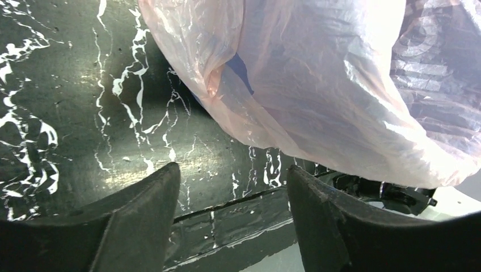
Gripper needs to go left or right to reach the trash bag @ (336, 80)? right
